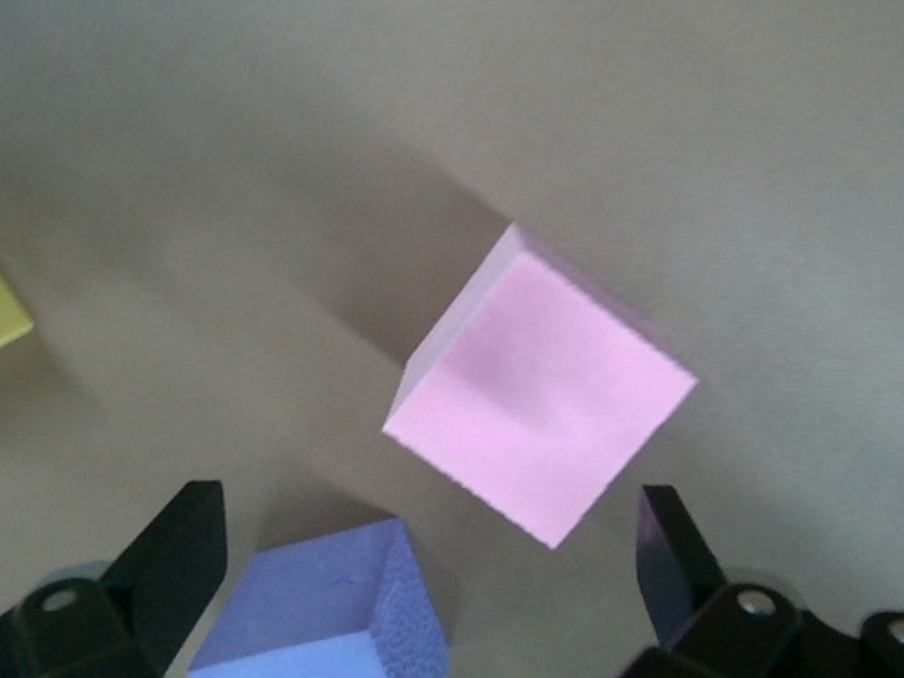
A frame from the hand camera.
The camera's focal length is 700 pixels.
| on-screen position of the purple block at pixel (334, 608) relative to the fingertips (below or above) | below |
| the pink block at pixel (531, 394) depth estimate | 7 inches |
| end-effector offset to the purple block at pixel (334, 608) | left by 1 inch, then down by 2 inches, then forward by 2 inches |
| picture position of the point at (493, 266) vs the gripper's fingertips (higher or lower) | higher |
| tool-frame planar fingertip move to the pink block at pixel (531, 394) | right by 1 inch, then up by 1 inch |
